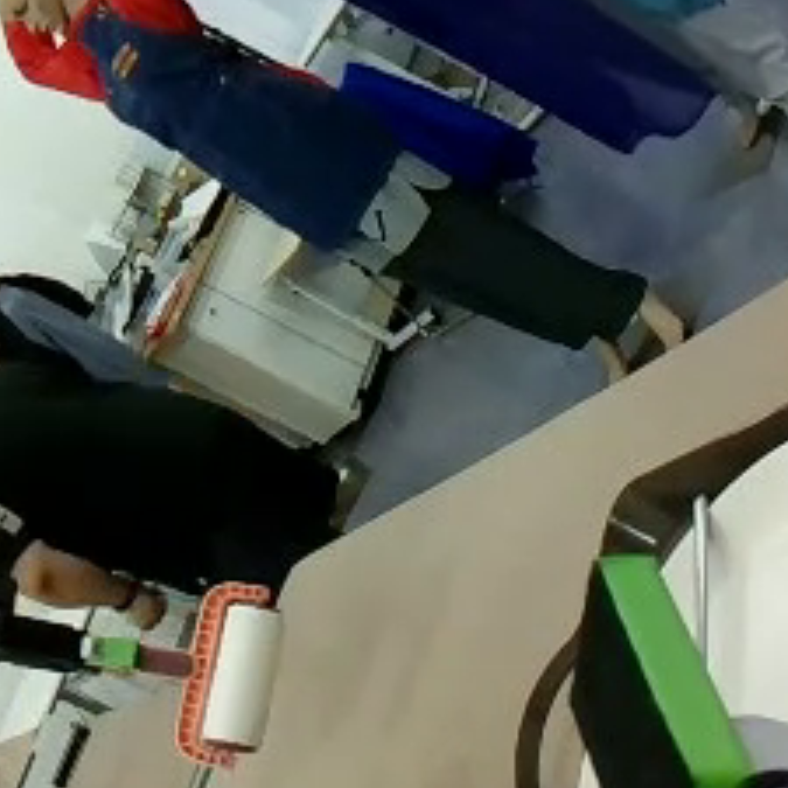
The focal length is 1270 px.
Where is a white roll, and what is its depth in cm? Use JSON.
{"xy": [246, 649], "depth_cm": 87.8}
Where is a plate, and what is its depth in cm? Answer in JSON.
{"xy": [786, 513], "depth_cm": 54.9}
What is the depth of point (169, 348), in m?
4.54
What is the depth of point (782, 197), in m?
2.37
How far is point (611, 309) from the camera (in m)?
2.63
